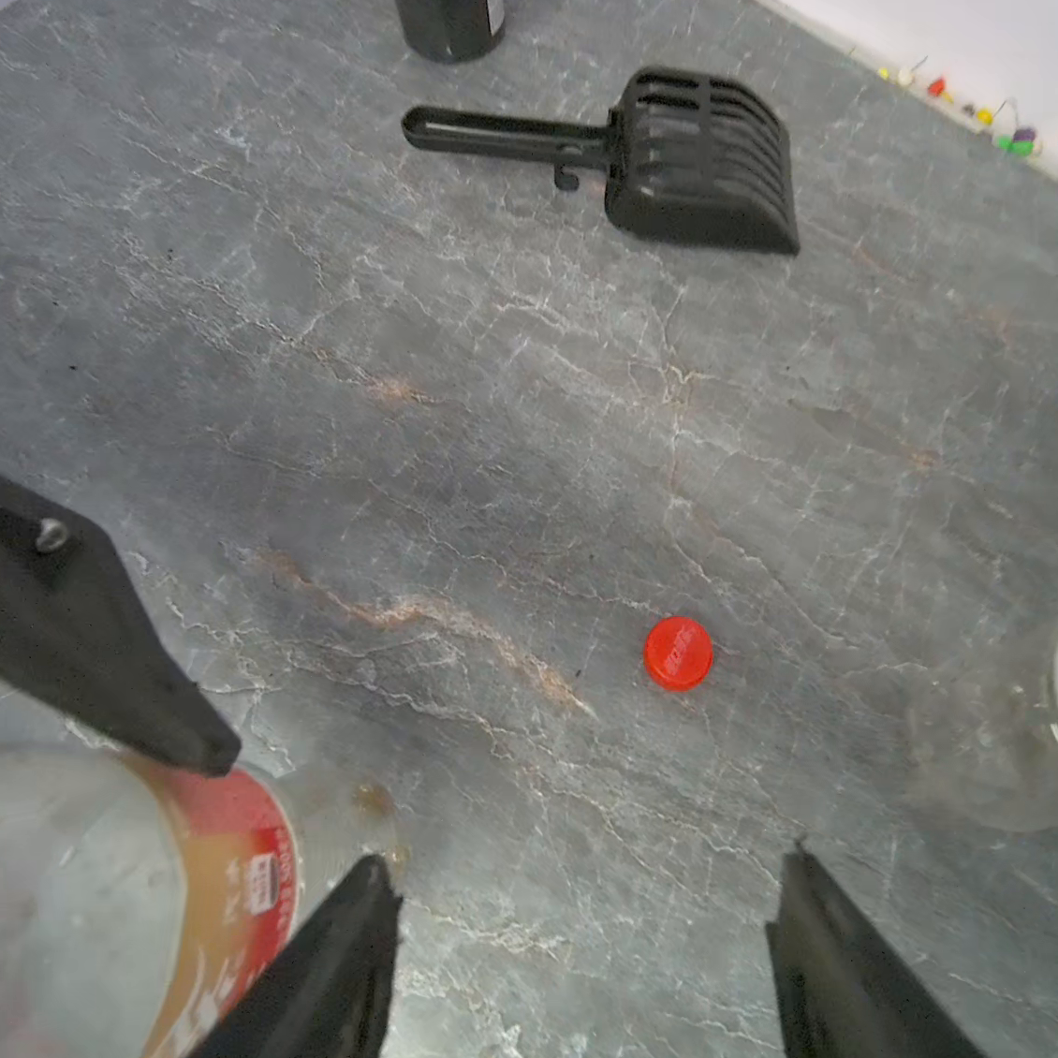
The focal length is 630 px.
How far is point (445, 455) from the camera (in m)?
0.315
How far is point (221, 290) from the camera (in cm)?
34.9
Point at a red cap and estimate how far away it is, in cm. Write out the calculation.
Position in the image: (679, 649)
Edges: (655, 680), (702, 626)
Apparent size = √((702 − 655)² + (680 − 626)²) = 72 px
Physical size ≈ 3.0 cm
Depth = focal length × physical size ÷ apparent size = 630 × 3.0 ÷ 72 = 26.2 cm
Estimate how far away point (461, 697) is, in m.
0.276
